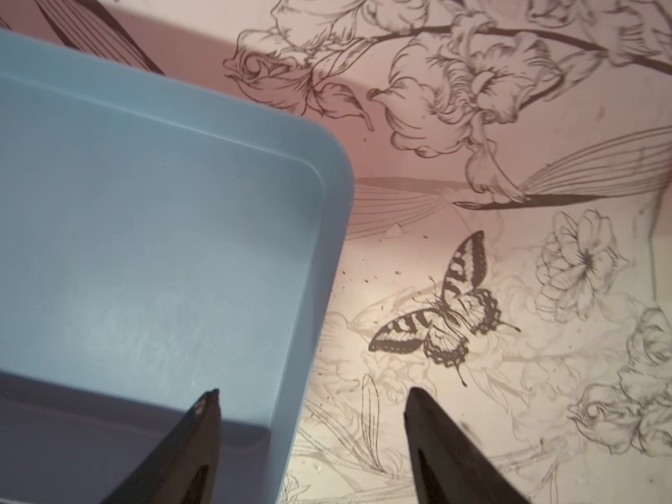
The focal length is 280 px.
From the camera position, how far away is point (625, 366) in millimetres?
199

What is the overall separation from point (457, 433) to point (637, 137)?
206mm

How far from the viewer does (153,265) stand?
151 millimetres

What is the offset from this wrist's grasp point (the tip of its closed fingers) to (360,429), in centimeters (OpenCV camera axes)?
(2.1, 5.4, 8.4)

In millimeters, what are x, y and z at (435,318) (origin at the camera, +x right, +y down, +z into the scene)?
(59, 37, 176)

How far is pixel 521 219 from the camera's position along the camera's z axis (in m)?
0.175

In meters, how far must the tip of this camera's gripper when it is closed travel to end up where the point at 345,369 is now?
0.081

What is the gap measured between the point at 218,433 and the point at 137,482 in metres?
0.035

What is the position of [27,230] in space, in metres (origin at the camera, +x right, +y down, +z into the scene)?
(-0.167, -0.011, 0.140)

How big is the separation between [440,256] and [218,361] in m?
0.143

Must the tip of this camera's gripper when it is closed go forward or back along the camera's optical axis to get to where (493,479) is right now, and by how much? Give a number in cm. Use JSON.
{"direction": "back", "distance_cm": 3.2}

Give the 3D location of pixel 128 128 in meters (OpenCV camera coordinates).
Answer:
(-0.109, -0.061, 0.140)

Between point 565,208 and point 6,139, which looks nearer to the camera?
point 6,139

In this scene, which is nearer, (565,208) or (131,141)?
(131,141)

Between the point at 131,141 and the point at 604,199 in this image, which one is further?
the point at 604,199

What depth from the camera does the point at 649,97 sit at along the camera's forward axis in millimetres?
176

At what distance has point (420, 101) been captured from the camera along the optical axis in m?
0.159

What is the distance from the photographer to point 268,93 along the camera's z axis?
14.8cm

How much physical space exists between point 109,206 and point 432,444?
177 millimetres

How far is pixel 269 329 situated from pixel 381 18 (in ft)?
0.562

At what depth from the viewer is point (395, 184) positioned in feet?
0.532

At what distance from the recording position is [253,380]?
167 mm

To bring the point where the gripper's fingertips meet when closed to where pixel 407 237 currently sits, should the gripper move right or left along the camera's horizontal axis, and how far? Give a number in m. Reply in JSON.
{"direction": "right", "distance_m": 0.047}

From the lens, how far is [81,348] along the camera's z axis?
152mm

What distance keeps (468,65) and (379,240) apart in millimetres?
102
